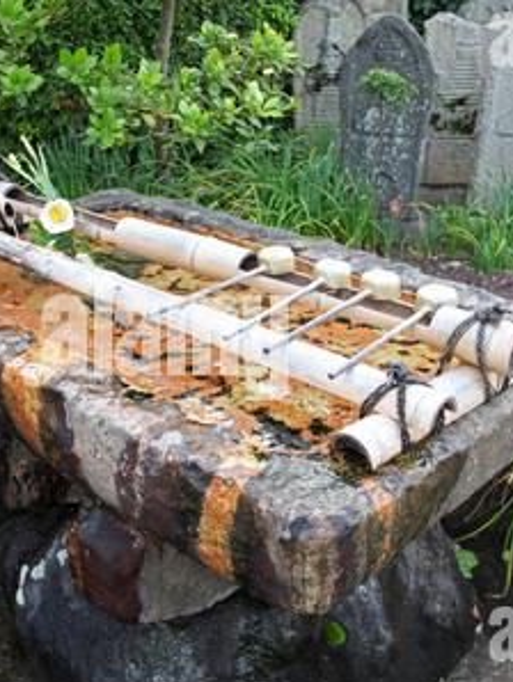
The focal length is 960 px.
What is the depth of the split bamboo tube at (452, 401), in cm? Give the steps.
Edge pixels: (342, 454), (483, 374)
Real size ≈ 31.2 cm
Size in pixels = √((483 − 342)² + (454 − 374)²) = 162 px
Depth = focal length × real size / size in pixels = 960 × 31.2 / 162 = 184.9 cm
